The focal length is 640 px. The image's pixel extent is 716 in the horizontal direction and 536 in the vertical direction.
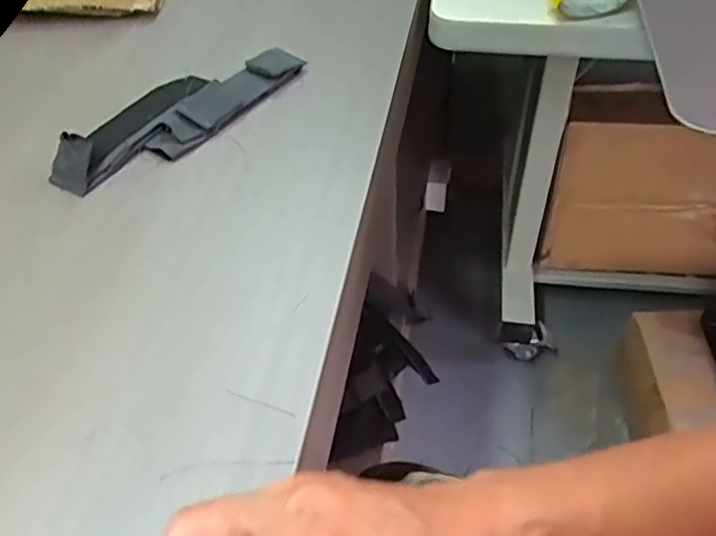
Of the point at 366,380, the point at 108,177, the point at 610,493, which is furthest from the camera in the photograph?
the point at 366,380

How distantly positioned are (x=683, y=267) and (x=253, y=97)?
0.931 metres

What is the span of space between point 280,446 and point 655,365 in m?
0.854

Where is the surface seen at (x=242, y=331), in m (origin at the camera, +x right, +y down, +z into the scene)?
(-0.089, 0.049, 0.495)

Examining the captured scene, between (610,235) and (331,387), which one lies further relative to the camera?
(610,235)

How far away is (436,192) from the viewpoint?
1378 millimetres

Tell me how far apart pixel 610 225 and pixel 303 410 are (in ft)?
3.035

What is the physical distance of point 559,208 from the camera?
1202 millimetres

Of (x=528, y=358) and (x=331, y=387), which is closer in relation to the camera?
(x=331, y=387)

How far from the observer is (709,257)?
1.196 m

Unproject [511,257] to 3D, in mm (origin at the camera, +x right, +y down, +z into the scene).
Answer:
(292, -19, 1225)

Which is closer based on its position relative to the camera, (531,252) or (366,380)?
(366,380)

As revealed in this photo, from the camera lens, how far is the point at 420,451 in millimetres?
1105

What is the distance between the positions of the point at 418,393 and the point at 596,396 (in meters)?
0.352

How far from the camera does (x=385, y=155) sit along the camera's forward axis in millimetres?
943

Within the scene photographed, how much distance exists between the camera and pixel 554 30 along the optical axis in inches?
29.41

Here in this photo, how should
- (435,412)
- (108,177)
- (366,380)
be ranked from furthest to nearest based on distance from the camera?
1. (435,412)
2. (366,380)
3. (108,177)

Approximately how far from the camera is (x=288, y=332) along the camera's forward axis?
48.8 cm

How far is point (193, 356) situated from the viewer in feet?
1.578

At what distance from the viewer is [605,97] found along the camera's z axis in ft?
3.623

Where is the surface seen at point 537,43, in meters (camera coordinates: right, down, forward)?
(0.213, -0.267, 0.765)

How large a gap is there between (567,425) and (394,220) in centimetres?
50.8

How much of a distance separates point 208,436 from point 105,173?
30.0cm
